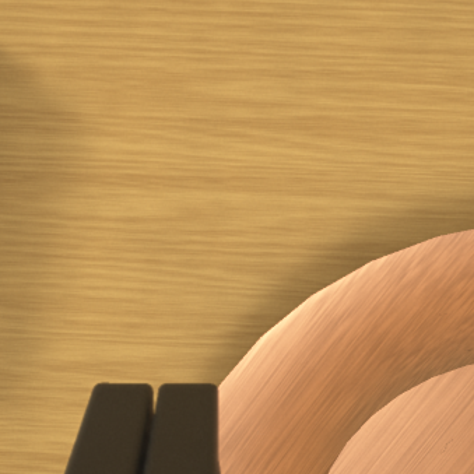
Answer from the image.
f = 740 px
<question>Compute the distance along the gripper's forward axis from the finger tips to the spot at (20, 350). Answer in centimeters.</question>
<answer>About 15.4 cm</answer>
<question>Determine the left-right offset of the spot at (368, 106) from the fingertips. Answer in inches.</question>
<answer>Right: 2.3 in</answer>
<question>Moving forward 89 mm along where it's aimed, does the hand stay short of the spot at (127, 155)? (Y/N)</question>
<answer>Y</answer>
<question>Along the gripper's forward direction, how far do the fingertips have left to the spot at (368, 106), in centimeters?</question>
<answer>About 15.0 cm</answer>
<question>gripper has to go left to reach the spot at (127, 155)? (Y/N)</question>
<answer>Y</answer>
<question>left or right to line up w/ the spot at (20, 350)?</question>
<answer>Left</answer>
